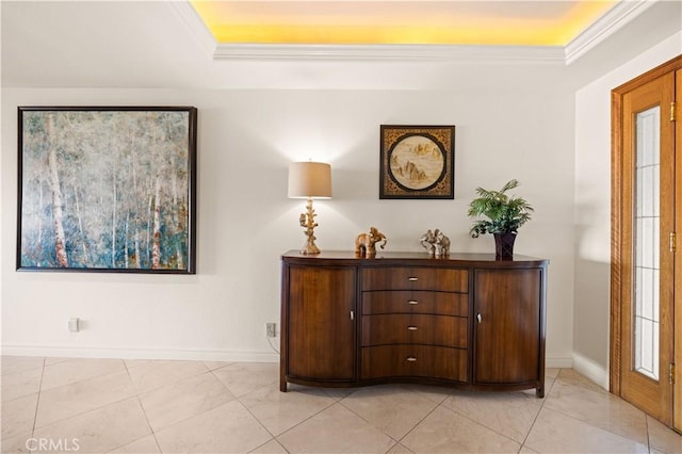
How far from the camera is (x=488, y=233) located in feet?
8.30

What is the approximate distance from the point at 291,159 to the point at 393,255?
1185 millimetres

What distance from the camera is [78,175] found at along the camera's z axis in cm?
259

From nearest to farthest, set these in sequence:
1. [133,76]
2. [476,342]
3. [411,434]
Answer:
1. [411,434]
2. [476,342]
3. [133,76]

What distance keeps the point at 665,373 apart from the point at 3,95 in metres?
5.37

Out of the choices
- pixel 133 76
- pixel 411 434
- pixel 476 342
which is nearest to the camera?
pixel 411 434

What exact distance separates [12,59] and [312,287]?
8.97ft

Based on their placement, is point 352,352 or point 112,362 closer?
point 352,352

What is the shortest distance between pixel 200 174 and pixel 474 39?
95.2 inches

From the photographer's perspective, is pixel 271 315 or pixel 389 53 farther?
pixel 271 315

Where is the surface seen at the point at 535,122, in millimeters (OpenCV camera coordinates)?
(1634, -882, 2557)

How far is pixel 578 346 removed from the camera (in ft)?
8.14

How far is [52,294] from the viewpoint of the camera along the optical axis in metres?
2.64

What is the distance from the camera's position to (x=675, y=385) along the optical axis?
1.77 m

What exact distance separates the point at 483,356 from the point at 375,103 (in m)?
2.10

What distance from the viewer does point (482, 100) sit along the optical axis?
2.57 m

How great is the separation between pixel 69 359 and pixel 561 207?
4.32m

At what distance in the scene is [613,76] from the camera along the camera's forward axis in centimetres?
220

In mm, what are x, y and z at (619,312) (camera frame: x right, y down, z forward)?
(1935, 596, 2113)

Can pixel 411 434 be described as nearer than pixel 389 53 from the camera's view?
Yes

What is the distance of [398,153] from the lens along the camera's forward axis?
2.58 m

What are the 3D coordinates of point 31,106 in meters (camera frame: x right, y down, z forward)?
(-2.68, -1.05, 2.63)

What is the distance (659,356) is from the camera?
1.88 metres
